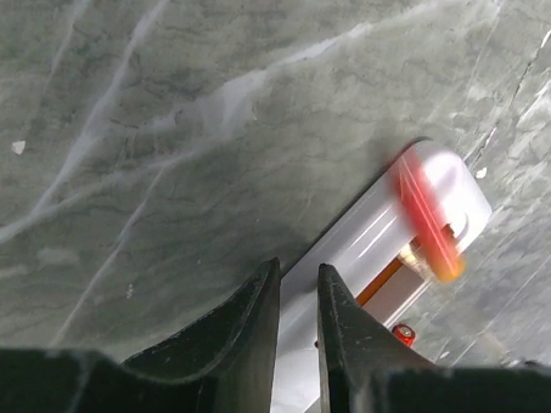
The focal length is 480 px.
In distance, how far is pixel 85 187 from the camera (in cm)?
11.0

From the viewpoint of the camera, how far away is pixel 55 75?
0.309 feet

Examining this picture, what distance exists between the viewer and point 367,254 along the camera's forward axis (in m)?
0.153

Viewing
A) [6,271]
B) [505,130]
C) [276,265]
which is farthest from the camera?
[505,130]

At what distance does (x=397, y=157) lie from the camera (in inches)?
6.21

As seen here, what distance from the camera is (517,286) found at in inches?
11.27

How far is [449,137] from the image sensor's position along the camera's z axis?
0.546 ft

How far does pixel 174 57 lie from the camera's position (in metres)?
0.103

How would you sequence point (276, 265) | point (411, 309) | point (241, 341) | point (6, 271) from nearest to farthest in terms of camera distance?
point (241, 341) < point (6, 271) < point (276, 265) < point (411, 309)

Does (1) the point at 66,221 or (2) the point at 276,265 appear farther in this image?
(2) the point at 276,265

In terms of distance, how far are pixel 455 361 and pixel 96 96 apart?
283 millimetres

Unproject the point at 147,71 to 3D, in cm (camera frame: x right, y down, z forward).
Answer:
(-2.6, -2.8, 10.2)

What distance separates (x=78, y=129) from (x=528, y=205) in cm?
21.4

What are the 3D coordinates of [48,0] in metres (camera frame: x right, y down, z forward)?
(-0.040, -0.036, 0.087)

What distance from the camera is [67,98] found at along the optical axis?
3.84 inches

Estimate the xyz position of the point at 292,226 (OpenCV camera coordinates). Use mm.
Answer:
(6, 6, 151)

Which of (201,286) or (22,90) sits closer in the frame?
(22,90)

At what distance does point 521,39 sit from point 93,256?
0.496ft

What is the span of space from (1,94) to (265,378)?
0.079m

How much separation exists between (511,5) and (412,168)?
0.060 metres

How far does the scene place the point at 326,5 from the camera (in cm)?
11.4

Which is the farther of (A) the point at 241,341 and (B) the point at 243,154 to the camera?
(B) the point at 243,154

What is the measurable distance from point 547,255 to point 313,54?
0.242 m
